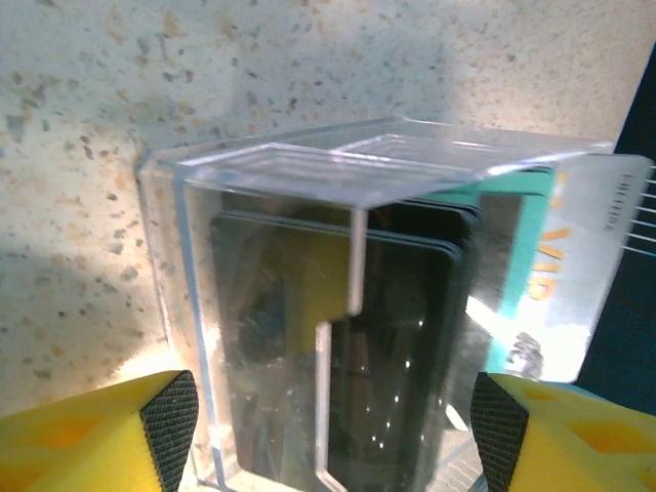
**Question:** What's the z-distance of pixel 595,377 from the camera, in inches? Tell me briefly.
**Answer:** The estimated depth of pixel 595,377 from the camera is 22.4 inches.

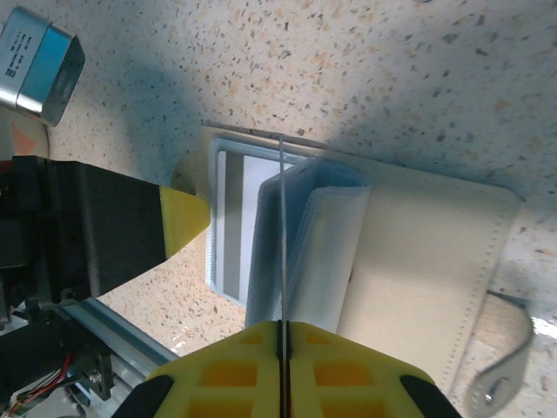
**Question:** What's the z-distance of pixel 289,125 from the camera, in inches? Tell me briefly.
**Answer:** The estimated depth of pixel 289,125 from the camera is 6.6 inches.

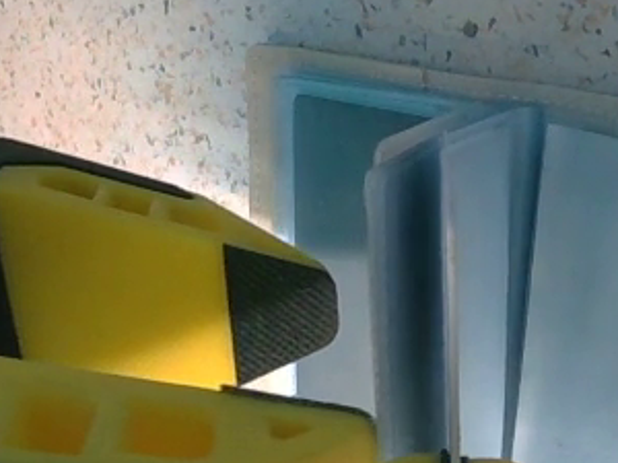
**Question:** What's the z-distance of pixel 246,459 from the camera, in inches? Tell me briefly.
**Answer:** The estimated depth of pixel 246,459 from the camera is 3.6 inches.

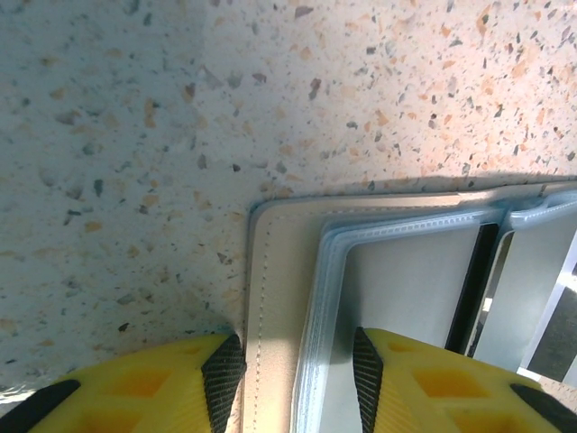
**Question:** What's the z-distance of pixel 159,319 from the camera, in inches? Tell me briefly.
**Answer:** The estimated depth of pixel 159,319 from the camera is 3.1 inches.

